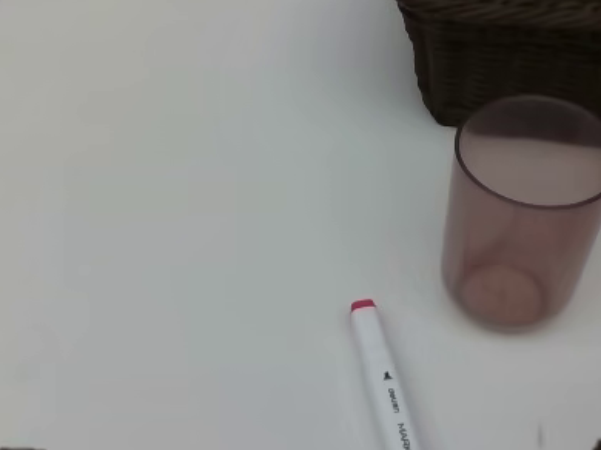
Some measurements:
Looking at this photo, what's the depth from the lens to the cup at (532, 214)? ~34.5 cm
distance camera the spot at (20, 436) ~37.7 cm
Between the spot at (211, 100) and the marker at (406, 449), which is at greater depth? the spot at (211, 100)
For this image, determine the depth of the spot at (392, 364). ~38.5 cm
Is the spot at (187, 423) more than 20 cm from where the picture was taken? yes
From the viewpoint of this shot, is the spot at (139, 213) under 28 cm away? no
